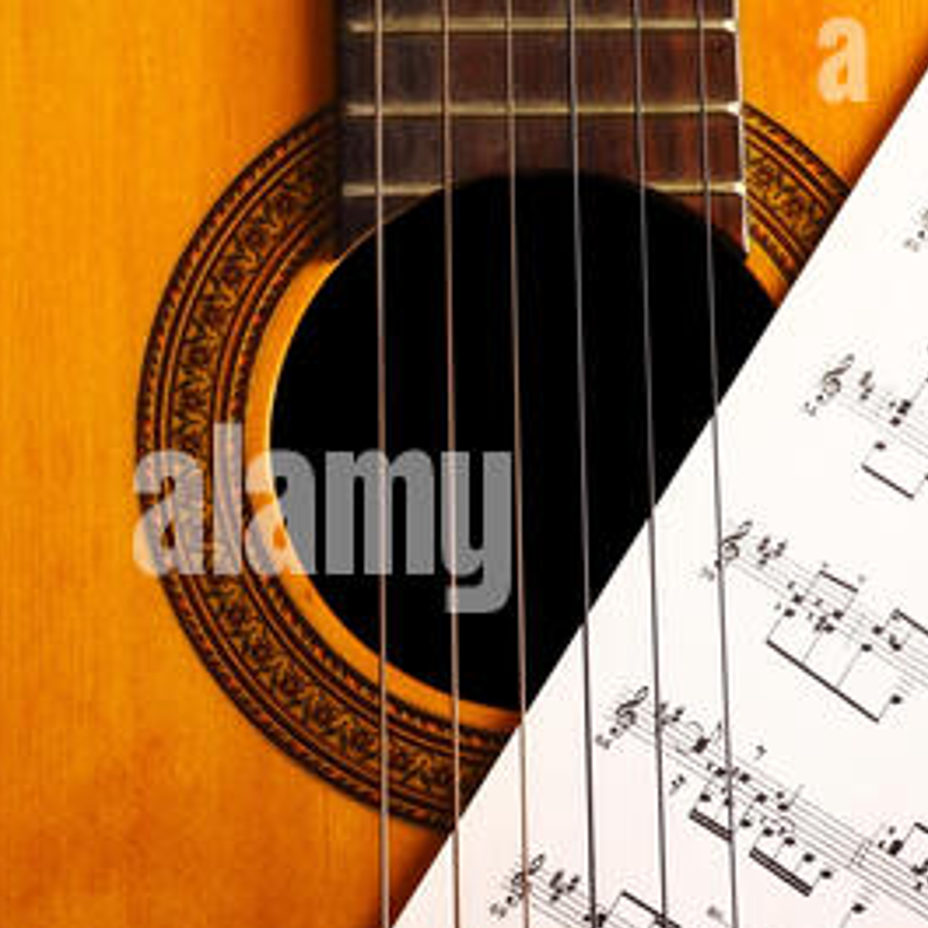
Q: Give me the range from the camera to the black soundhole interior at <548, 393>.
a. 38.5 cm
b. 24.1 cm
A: a.
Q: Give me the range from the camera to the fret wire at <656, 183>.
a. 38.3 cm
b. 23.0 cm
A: a.
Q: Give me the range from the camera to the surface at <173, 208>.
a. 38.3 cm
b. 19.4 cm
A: a.
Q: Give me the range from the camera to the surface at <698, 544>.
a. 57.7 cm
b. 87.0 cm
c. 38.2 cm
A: c.
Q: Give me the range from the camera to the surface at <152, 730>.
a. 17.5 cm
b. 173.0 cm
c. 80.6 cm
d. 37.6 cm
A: d.
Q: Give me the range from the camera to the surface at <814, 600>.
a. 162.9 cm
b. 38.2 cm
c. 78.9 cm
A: b.
